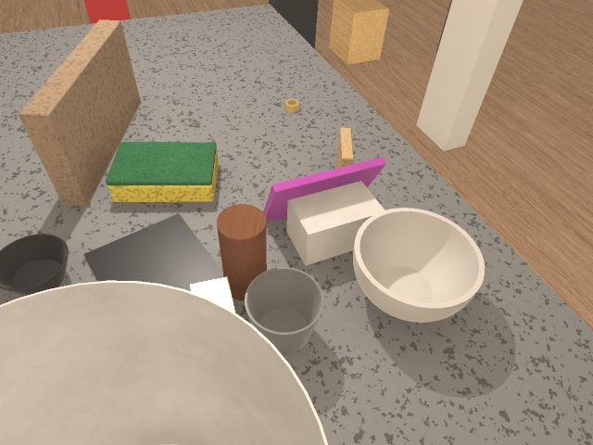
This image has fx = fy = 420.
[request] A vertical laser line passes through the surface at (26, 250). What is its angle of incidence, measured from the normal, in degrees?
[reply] 67
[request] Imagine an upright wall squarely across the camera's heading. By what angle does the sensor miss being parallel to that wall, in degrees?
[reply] 46
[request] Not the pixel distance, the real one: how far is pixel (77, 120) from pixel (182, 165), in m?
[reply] 0.110
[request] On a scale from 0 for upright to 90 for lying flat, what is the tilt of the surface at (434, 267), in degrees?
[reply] 45
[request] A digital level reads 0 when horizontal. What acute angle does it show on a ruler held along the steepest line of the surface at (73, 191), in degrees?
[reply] 90
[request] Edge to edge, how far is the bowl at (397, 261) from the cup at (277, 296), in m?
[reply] 0.036
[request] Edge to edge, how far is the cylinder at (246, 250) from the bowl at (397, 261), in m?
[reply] 0.074
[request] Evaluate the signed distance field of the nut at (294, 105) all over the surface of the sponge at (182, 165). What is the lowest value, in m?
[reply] 0.145
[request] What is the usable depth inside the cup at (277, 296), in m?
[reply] 0.046
